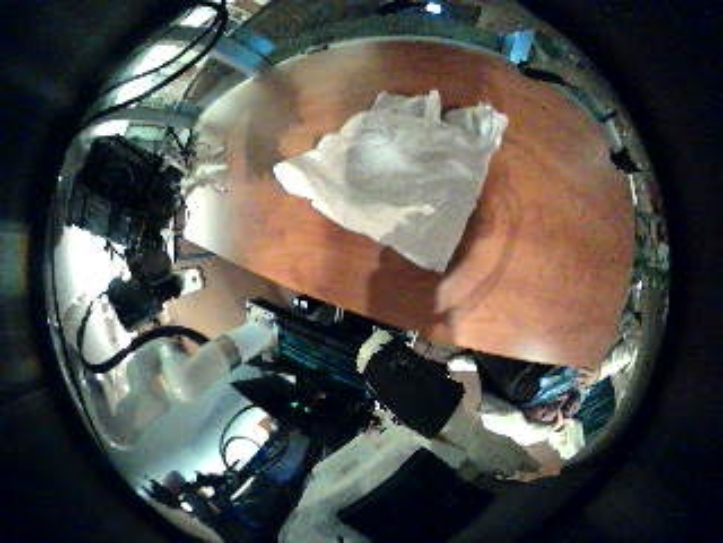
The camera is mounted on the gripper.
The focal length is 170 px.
- Checking: how far is the spot at pixel x=471, y=358 from my camera right now? Reply in plain English.
- Looks like 82.8 centimetres.
- Say which is nearer to the lens: the spot at pixel x=432, y=286 or the spot at pixel x=288, y=408. Reply in plain English.
- That would be the spot at pixel x=432, y=286.
- Of the spot at pixel x=387, y=191 and the spot at pixel x=448, y=306, which has the smaller depth? Reply in plain English.
- It looks like the spot at pixel x=387, y=191 is nearer.
- Please estimate how far the spot at pixel x=242, y=245 lies from the spot at pixel x=448, y=306. Reply in plain English.
- 47.0 centimetres
